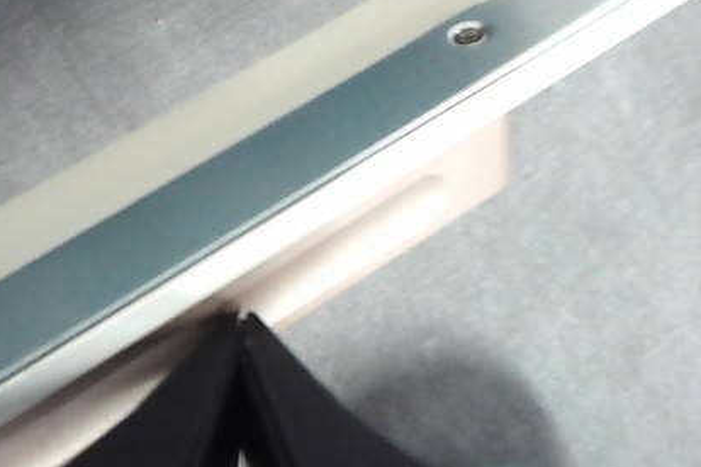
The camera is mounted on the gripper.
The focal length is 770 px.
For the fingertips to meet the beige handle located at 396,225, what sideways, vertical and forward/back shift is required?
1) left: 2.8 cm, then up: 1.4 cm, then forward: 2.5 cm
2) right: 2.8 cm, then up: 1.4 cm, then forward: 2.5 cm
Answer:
2
